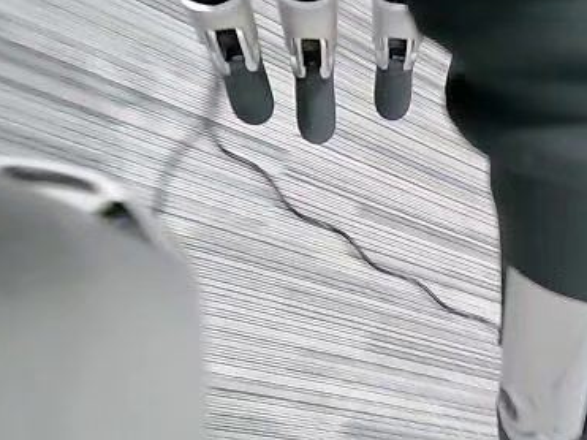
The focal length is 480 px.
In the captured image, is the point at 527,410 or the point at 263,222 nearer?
the point at 527,410

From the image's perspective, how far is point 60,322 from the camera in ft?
0.291

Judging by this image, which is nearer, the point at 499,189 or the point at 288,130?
the point at 499,189

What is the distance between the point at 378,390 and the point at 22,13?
0.565 m

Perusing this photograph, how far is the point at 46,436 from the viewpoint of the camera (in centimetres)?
7.9

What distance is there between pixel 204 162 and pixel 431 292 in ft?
1.132

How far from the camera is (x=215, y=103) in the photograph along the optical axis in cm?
57.2

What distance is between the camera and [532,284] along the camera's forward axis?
0.223 feet

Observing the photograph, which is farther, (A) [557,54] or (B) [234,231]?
(B) [234,231]

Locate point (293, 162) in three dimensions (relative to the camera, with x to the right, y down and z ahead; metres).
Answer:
(0.002, -0.072, 0.603)

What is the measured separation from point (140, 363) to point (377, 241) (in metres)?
0.528

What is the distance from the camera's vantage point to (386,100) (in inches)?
7.50

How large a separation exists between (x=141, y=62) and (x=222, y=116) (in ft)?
0.310

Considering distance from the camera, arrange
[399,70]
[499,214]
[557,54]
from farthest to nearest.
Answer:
[399,70]
[499,214]
[557,54]

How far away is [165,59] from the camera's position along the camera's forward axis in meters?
0.549

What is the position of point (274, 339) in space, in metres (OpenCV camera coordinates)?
(-0.021, 0.143, 0.587)

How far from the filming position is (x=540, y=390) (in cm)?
8.1

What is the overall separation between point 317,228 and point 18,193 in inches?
18.87

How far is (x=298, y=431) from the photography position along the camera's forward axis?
58.7cm

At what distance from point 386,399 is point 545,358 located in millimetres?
593

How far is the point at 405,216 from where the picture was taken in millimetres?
649

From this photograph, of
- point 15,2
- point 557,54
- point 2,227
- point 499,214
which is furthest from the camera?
point 15,2

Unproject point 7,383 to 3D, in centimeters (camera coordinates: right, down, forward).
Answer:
(-4.1, 2.4, 7.9)
